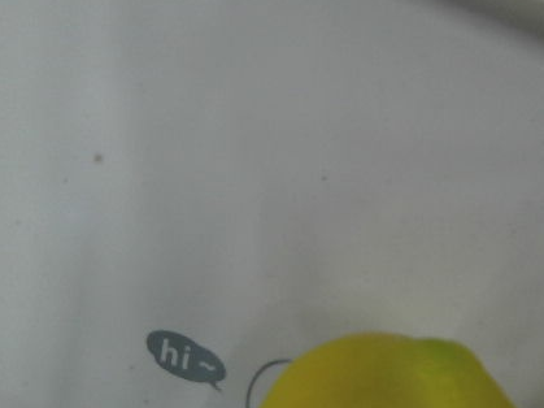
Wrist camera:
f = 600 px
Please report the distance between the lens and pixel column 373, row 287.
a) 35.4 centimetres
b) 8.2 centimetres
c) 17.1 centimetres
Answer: c
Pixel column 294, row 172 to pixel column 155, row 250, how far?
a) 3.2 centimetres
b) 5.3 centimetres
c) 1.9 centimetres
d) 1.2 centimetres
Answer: b
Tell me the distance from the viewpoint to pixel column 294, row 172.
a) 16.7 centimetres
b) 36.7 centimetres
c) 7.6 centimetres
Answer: a
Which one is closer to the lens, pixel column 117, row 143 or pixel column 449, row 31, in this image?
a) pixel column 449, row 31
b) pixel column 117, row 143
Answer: a
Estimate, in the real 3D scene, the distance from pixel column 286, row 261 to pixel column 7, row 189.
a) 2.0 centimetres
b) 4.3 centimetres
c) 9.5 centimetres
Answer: c
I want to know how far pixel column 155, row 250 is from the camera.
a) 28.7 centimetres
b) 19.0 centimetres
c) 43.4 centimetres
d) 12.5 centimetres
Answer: b
